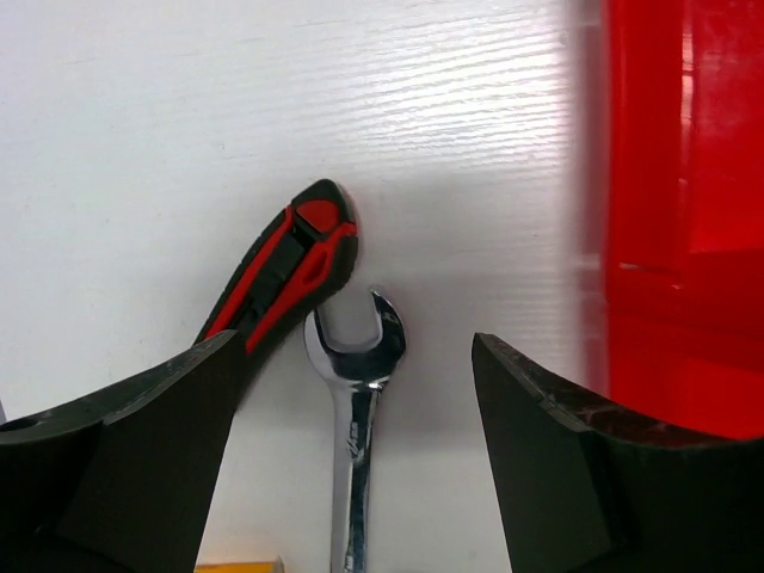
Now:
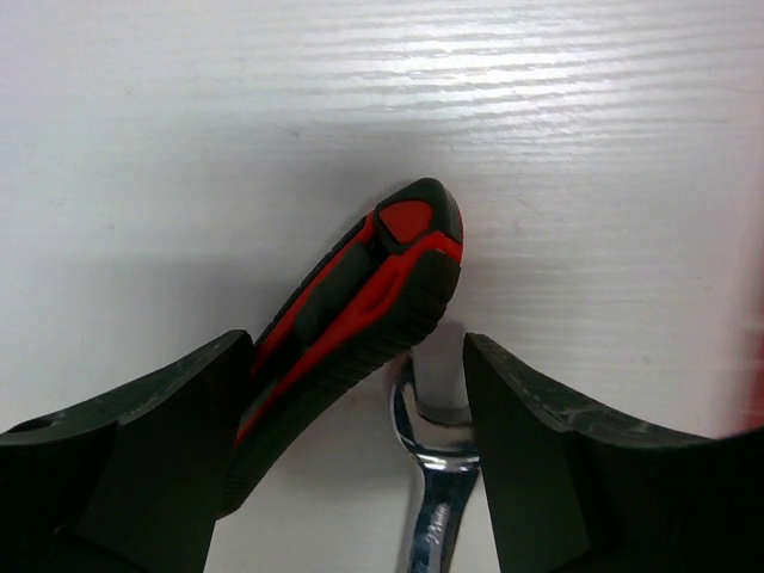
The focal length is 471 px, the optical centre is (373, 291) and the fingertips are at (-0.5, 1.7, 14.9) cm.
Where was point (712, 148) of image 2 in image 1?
[516, 129]
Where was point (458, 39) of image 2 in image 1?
[322, 70]
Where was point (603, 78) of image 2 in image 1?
[427, 86]
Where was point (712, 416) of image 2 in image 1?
[559, 341]
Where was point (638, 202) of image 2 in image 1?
[468, 173]
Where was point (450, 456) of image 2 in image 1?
[362, 377]
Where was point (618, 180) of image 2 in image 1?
[451, 158]
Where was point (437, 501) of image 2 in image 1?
[351, 420]
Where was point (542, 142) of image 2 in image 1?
[391, 136]
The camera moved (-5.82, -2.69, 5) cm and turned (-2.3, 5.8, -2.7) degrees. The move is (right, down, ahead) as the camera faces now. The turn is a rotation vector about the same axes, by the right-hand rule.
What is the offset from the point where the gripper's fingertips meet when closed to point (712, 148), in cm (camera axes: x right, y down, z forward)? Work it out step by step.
Same point in image 1: (516, 129)
Lens distortion: small
Without the rotation = (516, 129) rotated by (2.3, -5.8, 2.7) degrees = (475, 118)
Parallax in x = 475 - 712 = -237 px
Pixels from centre = 475 - 373 = 102 px
Depth = (focal length * move right - pixels from centre * move ahead) / parallax = (471 * (-5.82) - 102 * 5) / (-237) = (-2741.22 - 510) / (-237) = -3251.22 / (-237) = 13.7 cm
Right of the camera = (x - centre x) * depth / focal length = (712 - 373) * 13.7 / 471 = 9.9 cm
Down from the camera = (y - centre y) * depth / focal length = (148 - 291) * 13.7 / 471 = -4.2 cm
Offset = (right, down, depth) - fingertips = (9.9, -4.2, 13.7) - (-0.5, 1.7, 14.9) = (10.4, -5.9, -1.2) cm
Is that point where the fingertips would close? no
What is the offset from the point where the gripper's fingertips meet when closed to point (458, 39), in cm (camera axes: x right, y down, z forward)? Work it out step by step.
Same point in image 1: (322, 70)
Lens distortion: small
Without the rotation = (322, 70) rotated by (2.3, -5.8, 2.7) degrees = (283, 39)
Parallax in x = 283 - 458 = -175 px
Pixels from centre = 283 - 373 = -90 px
Depth = (focal length * move right - pixels from centre * move ahead) / parallax = (471 * (-5.82) - (-90) * 5) / (-175) = (-2741.22 - (-450)) / (-175) = -2291.22 / (-175) = 13.1 cm
Right of the camera = (x - centre x) * depth / focal length = (458 - 373) * 13.1 / 471 = 2.4 cm
Down from the camera = (y - centre y) * depth / focal length = (39 - 291) * 13.1 / 471 = -7.0 cm
Offset = (right, down, depth) - fingertips = (2.4, -7.0, 13.1) - (-0.5, 1.7, 14.9) = (2.9, -8.7, -1.8) cm
Is that point where the fingertips would close? no
